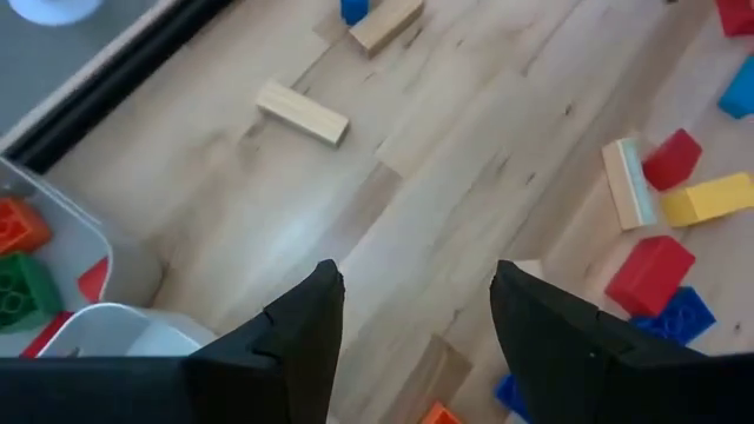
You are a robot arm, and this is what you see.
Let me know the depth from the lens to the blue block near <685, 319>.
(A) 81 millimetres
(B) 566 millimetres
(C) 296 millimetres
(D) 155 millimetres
C

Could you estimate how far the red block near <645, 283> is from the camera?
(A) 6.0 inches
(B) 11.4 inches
B

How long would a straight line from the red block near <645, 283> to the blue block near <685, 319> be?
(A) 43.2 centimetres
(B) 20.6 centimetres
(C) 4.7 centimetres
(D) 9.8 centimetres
C

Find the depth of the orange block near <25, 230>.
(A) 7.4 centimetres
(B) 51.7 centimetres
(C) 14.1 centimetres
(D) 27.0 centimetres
D

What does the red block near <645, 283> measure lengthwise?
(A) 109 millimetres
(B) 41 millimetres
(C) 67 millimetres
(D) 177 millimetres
C

